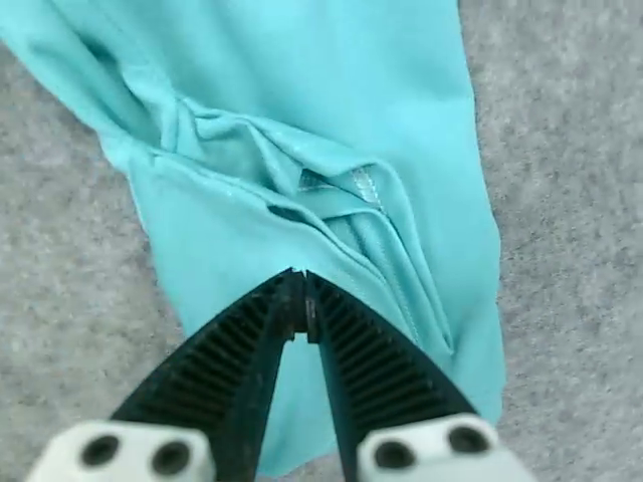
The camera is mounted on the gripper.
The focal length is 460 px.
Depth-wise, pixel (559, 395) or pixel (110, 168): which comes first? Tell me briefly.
That would be pixel (110, 168).

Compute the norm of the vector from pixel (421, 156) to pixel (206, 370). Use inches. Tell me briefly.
About 3.9 in, straight-line.

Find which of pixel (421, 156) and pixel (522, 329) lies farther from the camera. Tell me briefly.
Farther: pixel (522, 329)

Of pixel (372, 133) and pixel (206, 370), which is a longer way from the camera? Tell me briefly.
I'd go with pixel (372, 133).

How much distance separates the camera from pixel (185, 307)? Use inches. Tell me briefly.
It's roughly 6.7 in from the lens.

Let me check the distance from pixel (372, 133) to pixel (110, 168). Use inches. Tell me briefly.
Best guess: 3.4 in.

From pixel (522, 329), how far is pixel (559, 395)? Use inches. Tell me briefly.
About 1.9 in apart.

